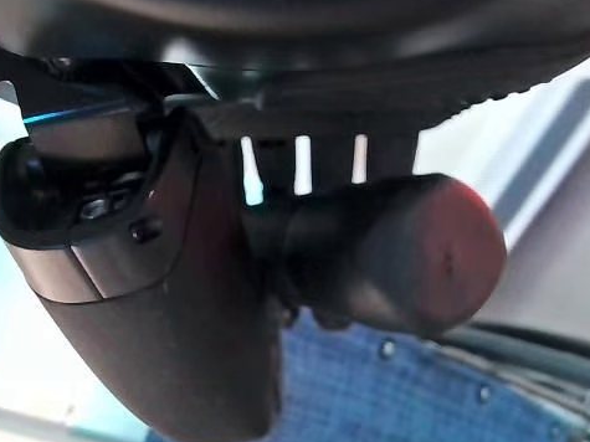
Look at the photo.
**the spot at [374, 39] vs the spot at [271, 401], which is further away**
The spot at [271, 401].

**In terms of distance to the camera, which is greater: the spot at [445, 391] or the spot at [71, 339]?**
The spot at [445, 391].

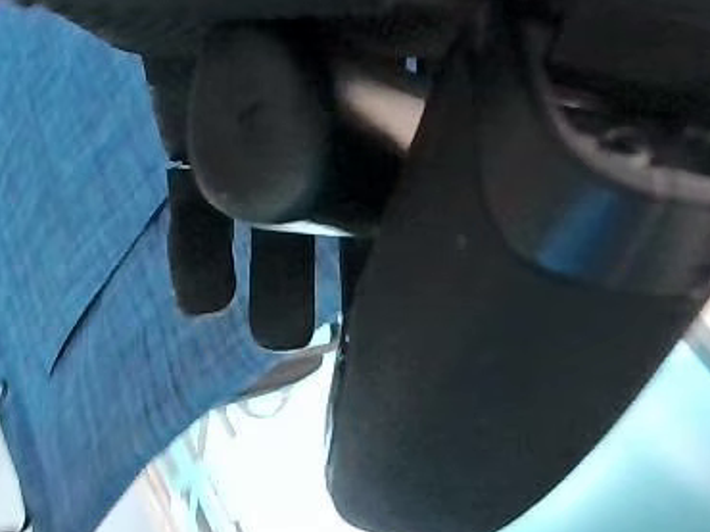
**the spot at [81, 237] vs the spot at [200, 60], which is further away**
The spot at [81, 237].

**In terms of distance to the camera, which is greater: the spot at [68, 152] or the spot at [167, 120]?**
The spot at [68, 152].

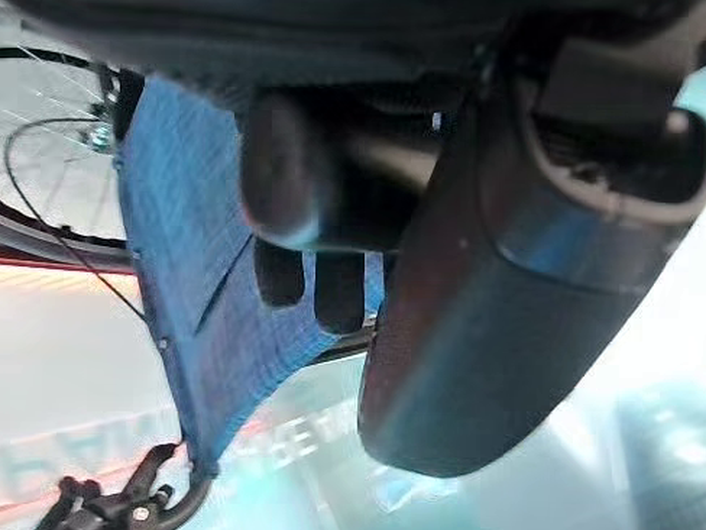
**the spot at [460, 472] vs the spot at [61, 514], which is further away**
The spot at [61, 514].

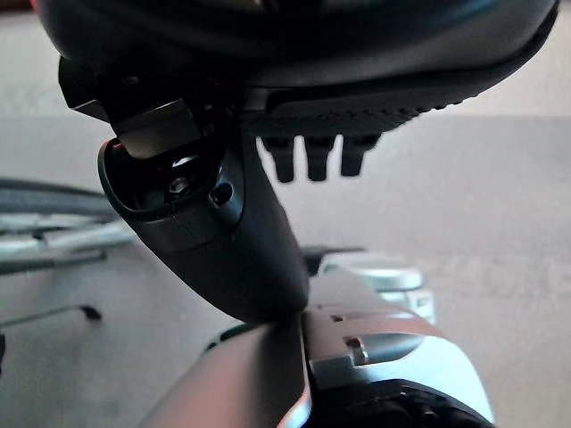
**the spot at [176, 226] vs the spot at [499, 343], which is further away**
The spot at [499, 343].

